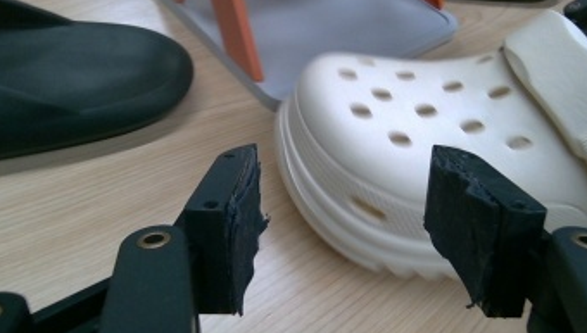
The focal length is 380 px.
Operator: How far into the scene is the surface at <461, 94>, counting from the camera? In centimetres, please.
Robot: Approximately 18.4 centimetres.
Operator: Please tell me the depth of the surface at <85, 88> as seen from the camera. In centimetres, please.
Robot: Maybe 21.5 centimetres.
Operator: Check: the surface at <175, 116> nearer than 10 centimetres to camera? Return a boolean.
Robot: False
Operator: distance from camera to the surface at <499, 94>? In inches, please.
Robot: I'd estimate 7.2 inches.
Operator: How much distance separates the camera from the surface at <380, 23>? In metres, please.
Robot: The depth is 0.350 metres.
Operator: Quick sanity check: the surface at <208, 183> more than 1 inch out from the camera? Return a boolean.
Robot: True
